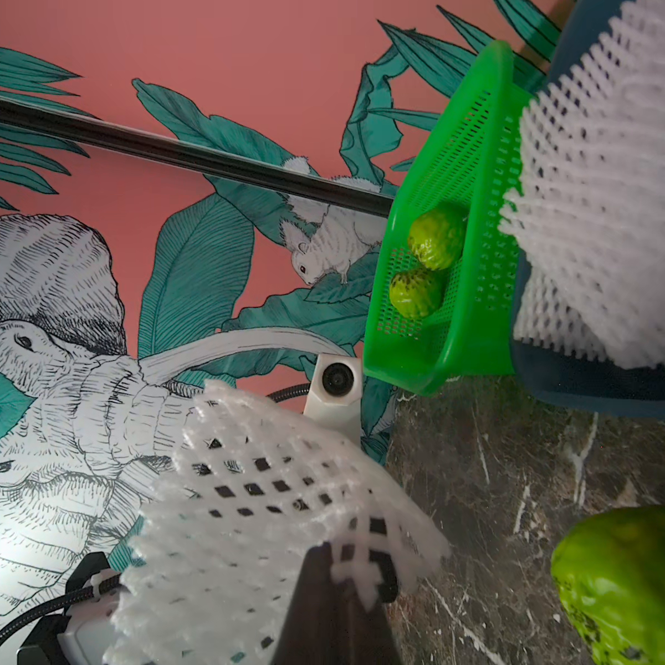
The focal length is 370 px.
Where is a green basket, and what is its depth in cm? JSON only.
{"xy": [465, 169], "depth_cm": 43.0}
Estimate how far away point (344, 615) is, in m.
0.068
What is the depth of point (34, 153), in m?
0.725
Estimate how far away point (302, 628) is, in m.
0.064
